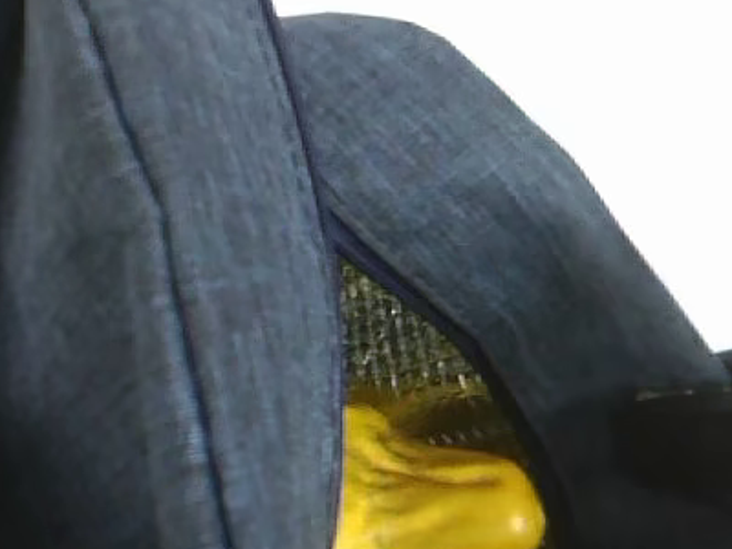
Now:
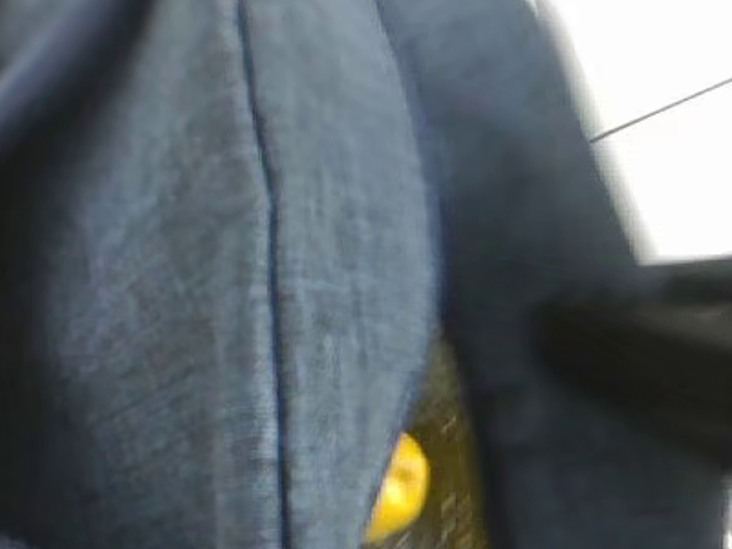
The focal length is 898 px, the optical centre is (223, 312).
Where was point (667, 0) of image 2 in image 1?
out of view
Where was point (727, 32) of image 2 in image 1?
out of view
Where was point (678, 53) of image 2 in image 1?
out of view
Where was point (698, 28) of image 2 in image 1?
out of view
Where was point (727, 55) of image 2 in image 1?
out of view
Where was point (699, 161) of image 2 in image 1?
out of view
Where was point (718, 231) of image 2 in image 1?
out of view
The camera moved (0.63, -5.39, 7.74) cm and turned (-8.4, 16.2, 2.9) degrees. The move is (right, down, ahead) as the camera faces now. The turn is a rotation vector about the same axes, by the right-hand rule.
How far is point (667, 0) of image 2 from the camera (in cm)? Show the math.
Match in image 1: out of view, so can't triangulate
Depth ≈ 68.8 cm
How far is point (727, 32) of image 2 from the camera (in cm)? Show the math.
Match in image 1: out of view, so can't triangulate
Depth ≈ 66.3 cm
